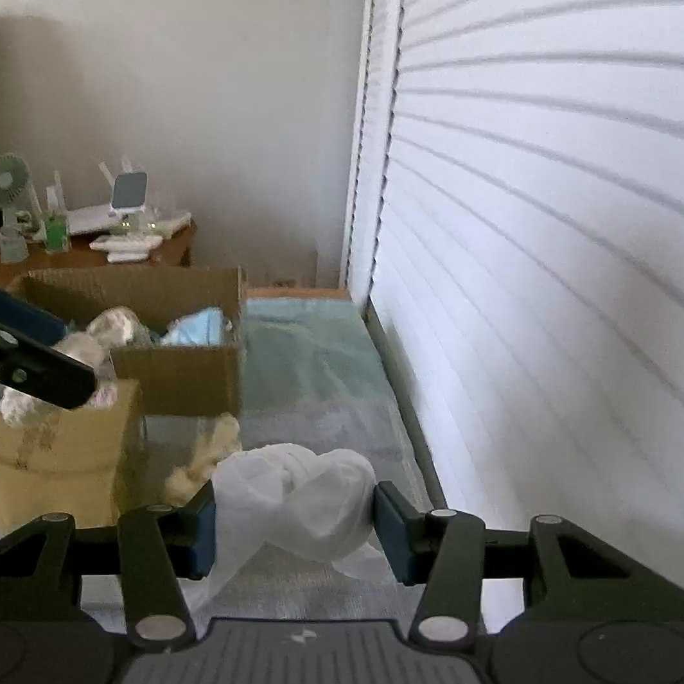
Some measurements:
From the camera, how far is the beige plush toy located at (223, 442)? 29.2 cm.
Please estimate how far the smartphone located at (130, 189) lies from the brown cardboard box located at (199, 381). 59.5 cm.
